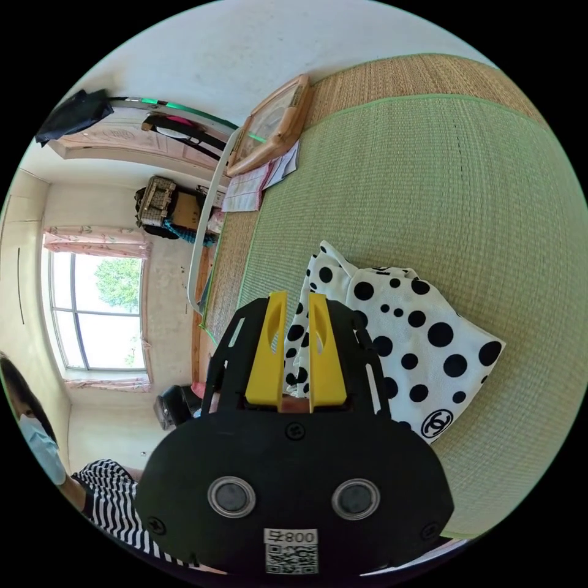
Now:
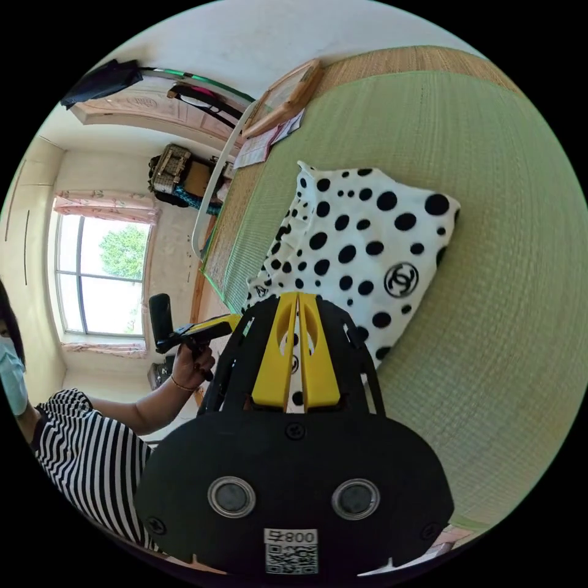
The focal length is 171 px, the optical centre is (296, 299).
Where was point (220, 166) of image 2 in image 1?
[208, 207]
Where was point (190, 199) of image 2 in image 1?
[179, 232]
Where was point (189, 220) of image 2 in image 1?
[181, 251]
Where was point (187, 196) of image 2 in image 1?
[176, 230]
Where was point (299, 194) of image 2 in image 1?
[315, 284]
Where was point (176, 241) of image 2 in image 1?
[170, 274]
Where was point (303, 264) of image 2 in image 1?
hidden
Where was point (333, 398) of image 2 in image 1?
on the gripper
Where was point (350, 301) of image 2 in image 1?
hidden
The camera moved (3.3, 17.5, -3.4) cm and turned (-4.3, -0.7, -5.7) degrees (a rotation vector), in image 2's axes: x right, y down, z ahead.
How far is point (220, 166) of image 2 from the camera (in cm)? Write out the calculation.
Match in image 1: (208, 207)
Lens distortion: too large to triangulate
Estimated depth ≈ 66.2 cm
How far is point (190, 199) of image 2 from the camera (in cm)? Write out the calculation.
Match in image 1: (179, 232)
Lens distortion: too large to triangulate
Estimated depth ≈ 176.8 cm
